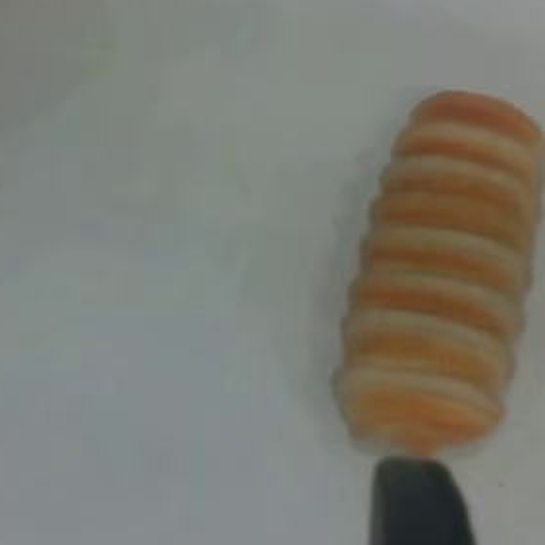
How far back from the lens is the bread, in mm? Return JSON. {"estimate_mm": 420}
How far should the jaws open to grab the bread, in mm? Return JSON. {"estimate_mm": 61}
